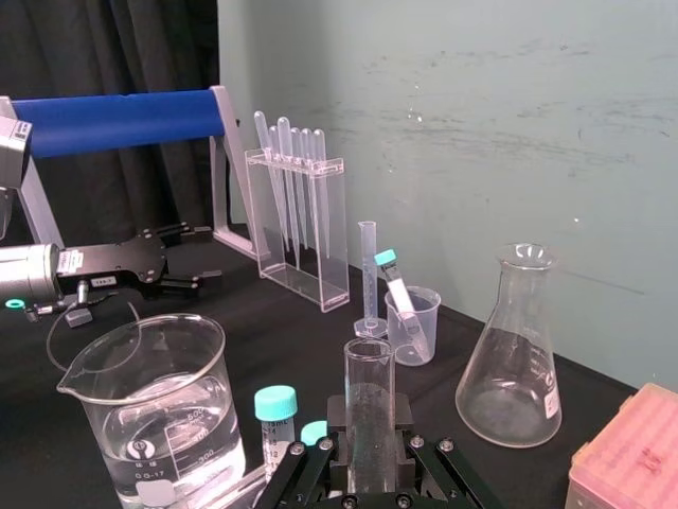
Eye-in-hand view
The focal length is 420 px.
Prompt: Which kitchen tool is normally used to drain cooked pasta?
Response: A colander

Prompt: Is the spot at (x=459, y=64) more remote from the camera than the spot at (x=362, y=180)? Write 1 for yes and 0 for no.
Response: 0

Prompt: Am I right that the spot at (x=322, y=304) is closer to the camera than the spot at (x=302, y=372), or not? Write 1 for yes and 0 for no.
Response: 0

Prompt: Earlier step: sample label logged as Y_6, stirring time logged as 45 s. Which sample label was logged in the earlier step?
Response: Y_6

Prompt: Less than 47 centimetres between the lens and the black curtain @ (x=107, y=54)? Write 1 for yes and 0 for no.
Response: 0

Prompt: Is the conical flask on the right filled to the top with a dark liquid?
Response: No, the conical flask is clear and has no dark liquid in it.

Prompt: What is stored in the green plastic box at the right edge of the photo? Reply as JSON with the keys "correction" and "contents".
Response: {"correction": "The box at the right edge is pink, not green.", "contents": "not clear from the photo"}

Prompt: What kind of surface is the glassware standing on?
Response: A black tabletop

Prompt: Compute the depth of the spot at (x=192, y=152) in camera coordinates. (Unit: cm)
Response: 93

